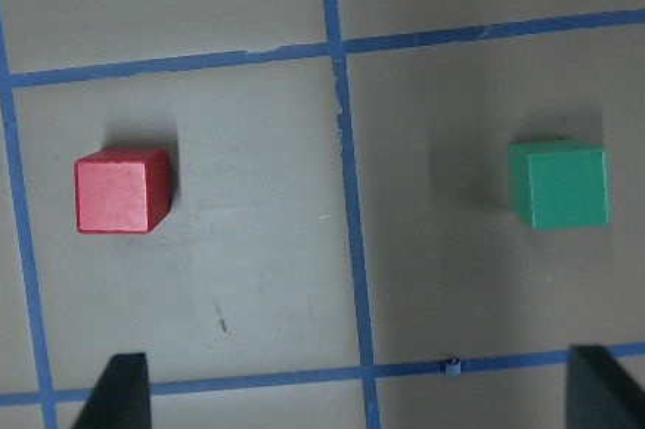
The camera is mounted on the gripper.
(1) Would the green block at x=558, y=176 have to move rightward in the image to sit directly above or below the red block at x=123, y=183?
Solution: no
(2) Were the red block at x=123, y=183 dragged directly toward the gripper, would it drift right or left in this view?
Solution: right
